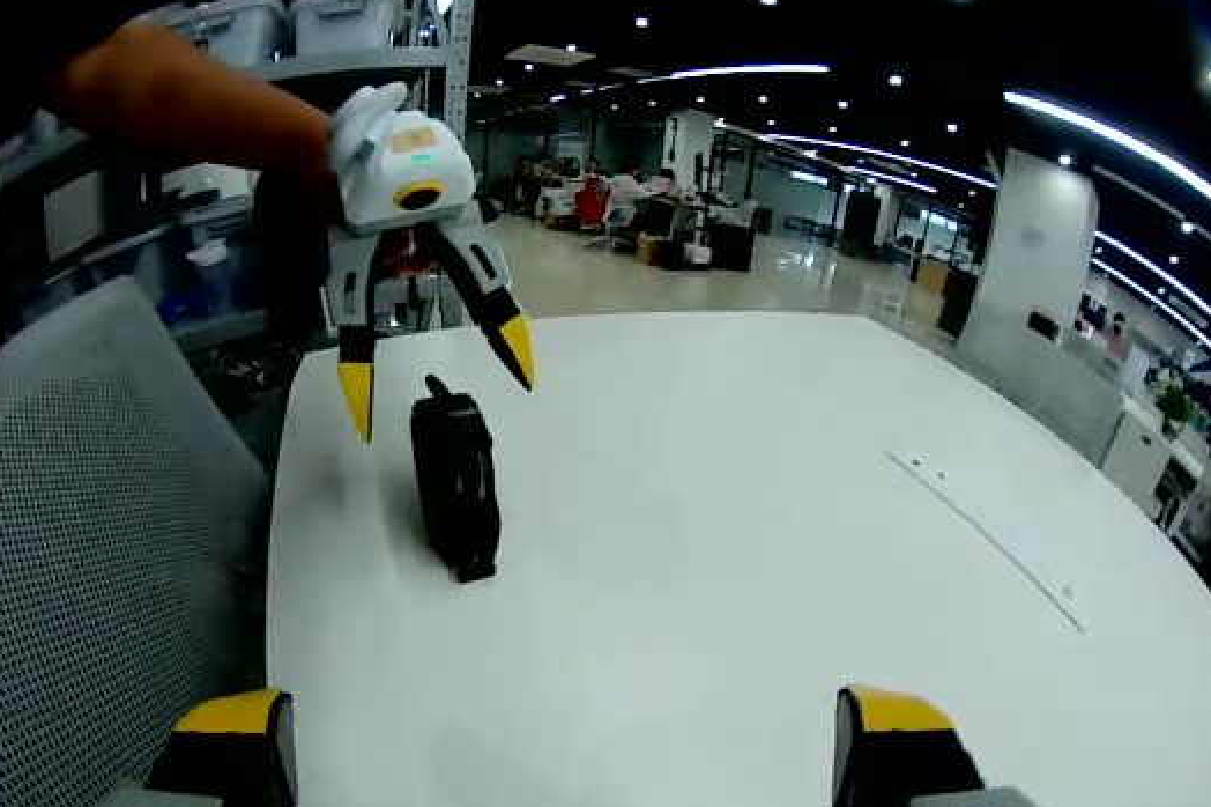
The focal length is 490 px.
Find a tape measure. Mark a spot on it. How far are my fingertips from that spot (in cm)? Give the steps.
Where the fingertips would meet: pixel (580, 692), depth ≈ 12.5 cm
Tape measure: pixel (454, 479), depth ≈ 27.5 cm
Forward = object depth - fingertip depth = 27.5 - 12.5 = 15.0 cm
Right of the fingertips ≈ -6.8 cm
Down from the fingertips ≈ -5.6 cm
Distance = √(forward² + right² + down²) = √(15.0² + (-6.8)² + (-5.6)²) = 17.4 cm
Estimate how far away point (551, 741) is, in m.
0.20
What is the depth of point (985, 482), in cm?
42.3
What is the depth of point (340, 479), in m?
0.36
